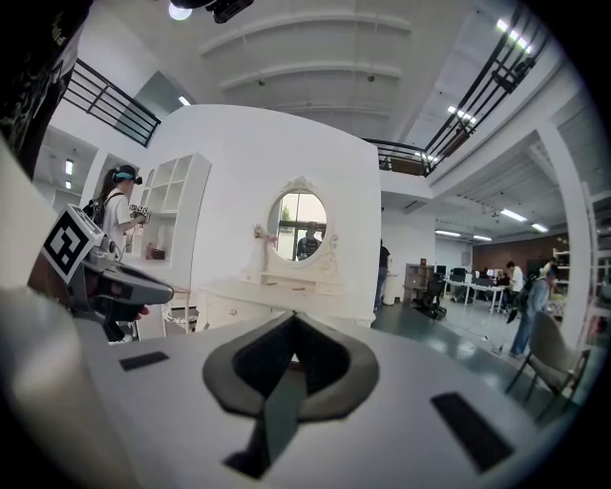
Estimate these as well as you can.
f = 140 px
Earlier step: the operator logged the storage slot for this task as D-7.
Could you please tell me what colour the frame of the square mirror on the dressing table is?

The mirror is actually oval rather than square, and its frame is white or cream.

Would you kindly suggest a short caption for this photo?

Gripper's view of a bright indoor workspace

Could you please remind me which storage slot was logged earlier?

The storage slot logged earlier was D-7.

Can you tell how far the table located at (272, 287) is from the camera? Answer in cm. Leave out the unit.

94.6

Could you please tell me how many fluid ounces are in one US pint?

There are 16 US fluid ounces in one US pint.

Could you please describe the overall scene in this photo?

This is a wide, fisheye view of a large indoor space with white walls, a high ceiling and railings on an upper level. A pale dressing table with a mirror stands against a wall ahead, with open shelving to its left. Several people are around the room, and dark gripper fingers are in the foreground.

